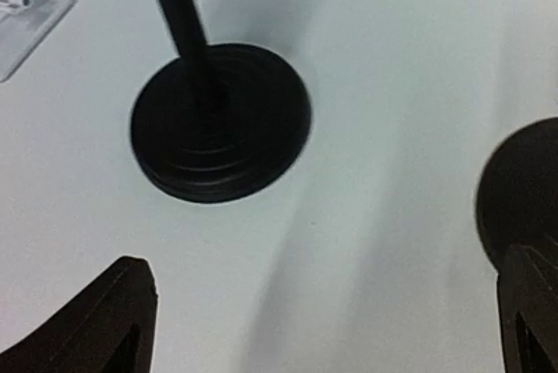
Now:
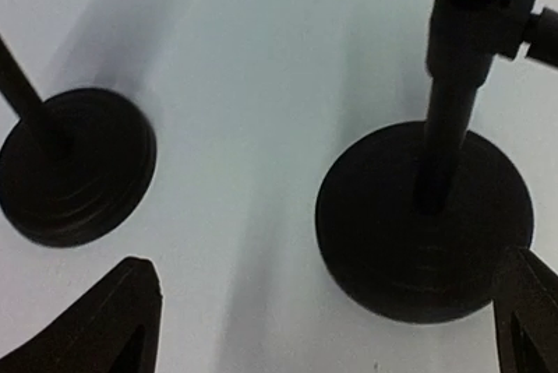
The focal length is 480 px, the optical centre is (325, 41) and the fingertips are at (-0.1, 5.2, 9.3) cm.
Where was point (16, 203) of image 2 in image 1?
[151, 150]
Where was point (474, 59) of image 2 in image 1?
out of view
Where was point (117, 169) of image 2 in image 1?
[268, 131]
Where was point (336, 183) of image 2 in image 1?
[502, 164]
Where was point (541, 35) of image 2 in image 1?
out of view
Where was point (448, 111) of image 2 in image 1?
out of view
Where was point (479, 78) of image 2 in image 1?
out of view
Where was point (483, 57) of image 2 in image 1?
out of view
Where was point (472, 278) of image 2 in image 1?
out of view
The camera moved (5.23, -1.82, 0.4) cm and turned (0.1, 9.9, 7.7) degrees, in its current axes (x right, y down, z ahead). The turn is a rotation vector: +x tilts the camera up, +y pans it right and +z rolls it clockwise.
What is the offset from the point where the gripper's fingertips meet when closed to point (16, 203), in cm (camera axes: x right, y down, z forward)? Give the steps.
In image 1: (151, 150)
Lens distortion: too large to triangulate
Estimated depth ≈ 23.4 cm
Right of the camera ≈ -18.4 cm
Down from the camera ≈ 9.6 cm
Offset = (right, down, depth) − fingertips = (-18.4, 9.6, 23.4) − (-0.1, 5.2, 9.3) = (-18.3, 4.4, 14.1) cm
Between the fingers? no
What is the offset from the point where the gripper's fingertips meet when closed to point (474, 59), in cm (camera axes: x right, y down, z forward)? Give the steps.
In image 1: out of view, so can't triangulate
Estimated depth ≈ 13.6 cm
Right of the camera ≈ 4.4 cm
Down from the camera ≈ 0.5 cm
Offset = (right, down, depth) − fingertips = (4.4, 0.5, 13.6) − (-0.1, 5.2, 9.3) = (4.5, -4.7, 4.3) cm
Between the fingers? no
